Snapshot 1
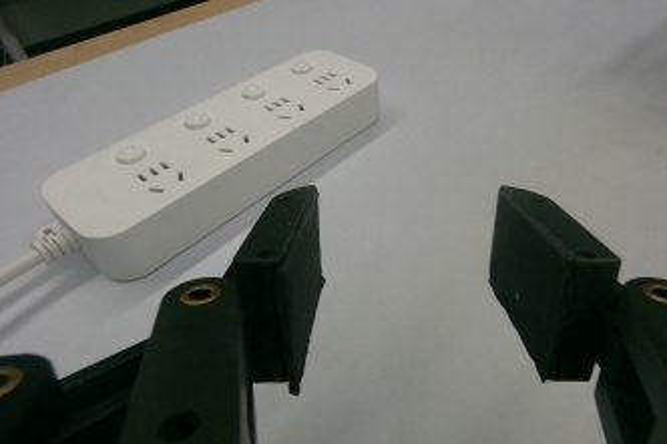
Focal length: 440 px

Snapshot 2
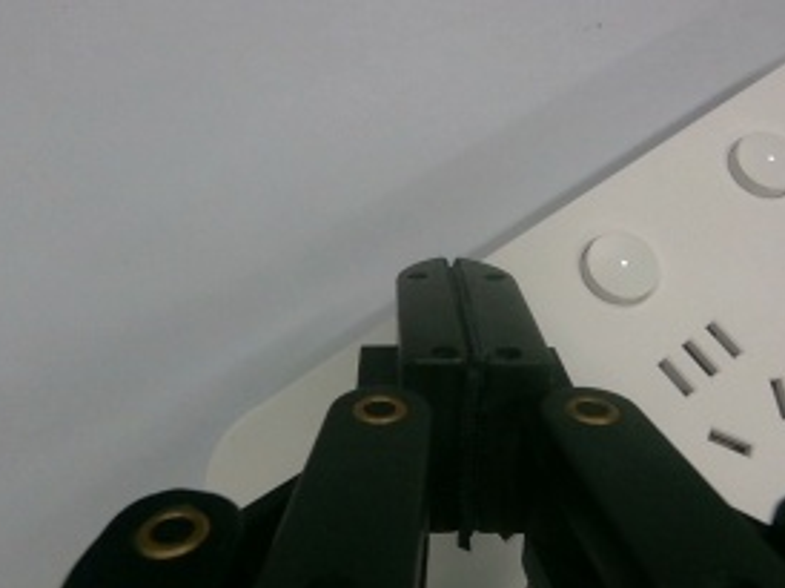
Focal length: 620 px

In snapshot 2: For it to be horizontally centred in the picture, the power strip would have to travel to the left.
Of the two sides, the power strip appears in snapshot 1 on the left.
